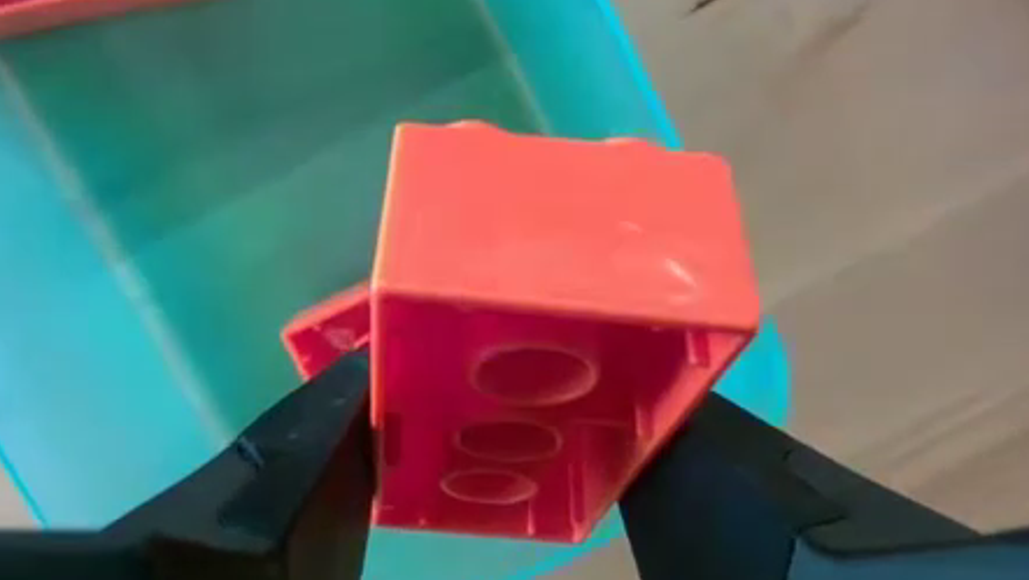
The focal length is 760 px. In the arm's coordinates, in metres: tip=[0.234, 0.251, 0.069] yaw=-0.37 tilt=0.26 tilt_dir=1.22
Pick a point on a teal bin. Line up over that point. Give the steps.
Teal bin: pixel (261, 108)
Where the gripper would land: (498, 388)
Offset right in the image ≈ -0.051 m
Offset up in the image ≈ 0.048 m
Image right, in the arm's axes = (cos(yaw), sin(yaw)) = (cos(-0.37), sin(-0.37)) = (0.932, -0.362)
Image up, in the arm's axes = (-sin(yaw), cos(yaw)) = (0.362, 0.932)
Move = offset right * image right + offset up * image up = -0.051 * (0.932, -0.362) + 0.048 * (0.362, 0.932) = (-0.030, 0.063) m
Goal = tip + move = (0.234, 0.251) + (-0.030, 0.063) = (0.204, 0.314) m
Distance to move = sqrt((-0.030)^2 + 0.063^2) = 0.070 m
Lined up to begin with (within 0.02 m)? 0.070 >= 0.02, so no
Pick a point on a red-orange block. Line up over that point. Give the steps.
Red-orange block: pixel (552, 334)
Where the gripper would land: (498, 388)
Offset right in the image ≈ 0.001 m
Offset up in the image ≈ 0.016 m
Image right, in the arm's axes = (cos(yaw), sin(yaw)) = (cos(-0.37), sin(-0.37)) = (0.932, -0.362)
Image up, in the arm's axes = (-sin(yaw), cos(yaw)) = (0.362, 0.932)
Move = offset right * image right + offset up * image up = 0.001 * (0.932, -0.362) + 0.016 * (0.362, 0.932) = (0.007, 0.015) m
Goal = tip + move = (0.234, 0.251) + (0.007, 0.015) = (0.241, 0.266) m
Distance to move = sqrt(0.007^2 + 0.015^2) = 0.017 m
Lined up to begin with (within 0.02 m)? 0.017 < 0.02, so yes
